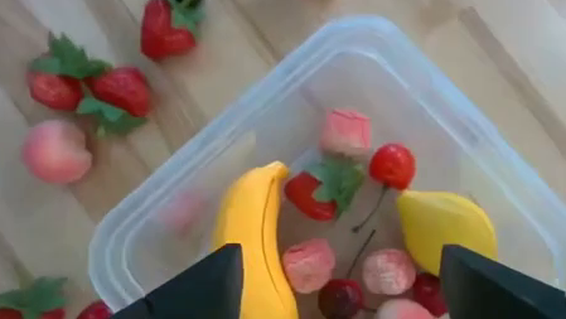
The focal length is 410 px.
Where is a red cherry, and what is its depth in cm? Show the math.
Position in the image: (426, 289)
Edge pixels: (422, 273), (432, 314)
Span in pixels = sqrt((432 - 422)^2 + (314 - 273)^2) = 42 px
Real span ≈ 2.3 cm
Depth = focal length * real span / span in pixels = 410 * 2.3 / 42 = 22.5 cm
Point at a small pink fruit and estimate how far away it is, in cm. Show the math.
Position in the image: (57, 156)
Edge pixels: (56, 120), (56, 183)
Span in pixels = 183 - 120 = 63 px
Real span ≈ 3.3 cm
Depth = focal length * real span / span in pixels = 410 * 3.3 / 63 = 21.5 cm
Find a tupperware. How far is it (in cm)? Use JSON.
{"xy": [357, 68], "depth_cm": 24.9}
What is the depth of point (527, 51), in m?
0.267
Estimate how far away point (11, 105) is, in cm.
23.2
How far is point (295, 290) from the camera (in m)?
0.225
